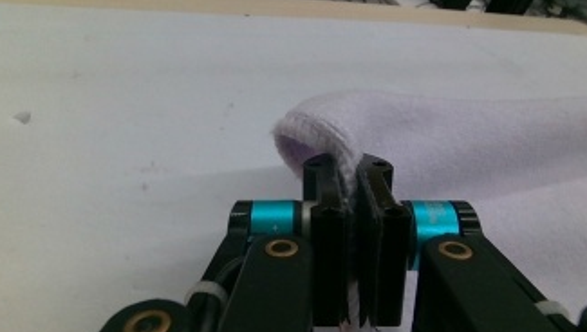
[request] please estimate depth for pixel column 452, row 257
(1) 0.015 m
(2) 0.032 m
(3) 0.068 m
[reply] 3
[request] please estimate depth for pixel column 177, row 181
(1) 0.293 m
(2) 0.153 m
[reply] 2
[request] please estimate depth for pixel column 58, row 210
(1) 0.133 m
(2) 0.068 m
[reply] 1
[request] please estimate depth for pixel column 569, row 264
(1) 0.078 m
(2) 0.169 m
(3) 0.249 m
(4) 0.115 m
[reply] 2
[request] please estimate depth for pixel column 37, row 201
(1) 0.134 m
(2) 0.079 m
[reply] 1
